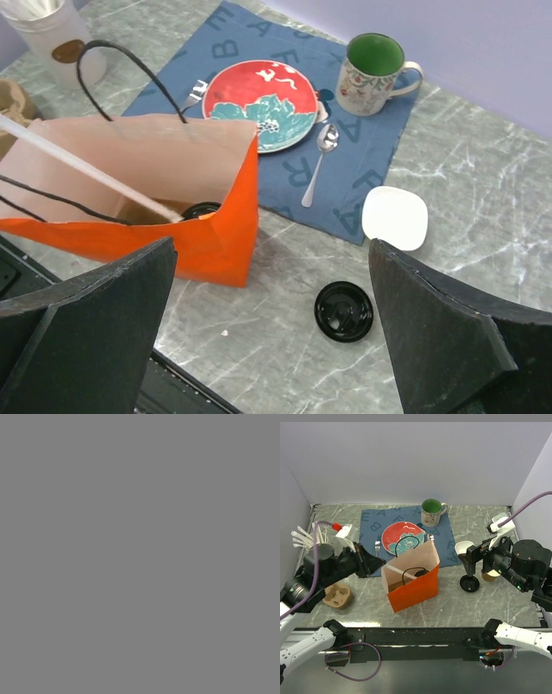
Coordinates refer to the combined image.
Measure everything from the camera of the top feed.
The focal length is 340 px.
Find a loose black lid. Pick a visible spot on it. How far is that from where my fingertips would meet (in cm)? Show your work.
Where the fingertips would meet: at (270, 247), depth ≈ 14.9 cm
Loose black lid: at (344, 312), depth ≈ 51.6 cm
Forward = object depth - fingertip depth = 51.6 - 14.9 = 36.7 cm
Right of the fingertips ≈ 10.0 cm
Down from the fingertips ≈ 14.4 cm
Straight-line distance = sqrt(forward^2 + right^2 + down^2) = sqrt(36.7^2 + 10.0^2 + 14.4^2) = 40.7 cm
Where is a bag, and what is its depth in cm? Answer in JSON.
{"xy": [235, 235], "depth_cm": 38.0}
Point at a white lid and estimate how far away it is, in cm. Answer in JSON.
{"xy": [396, 218], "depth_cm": 54.0}
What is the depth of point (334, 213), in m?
0.58
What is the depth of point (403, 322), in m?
0.11
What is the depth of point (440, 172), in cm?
62.9
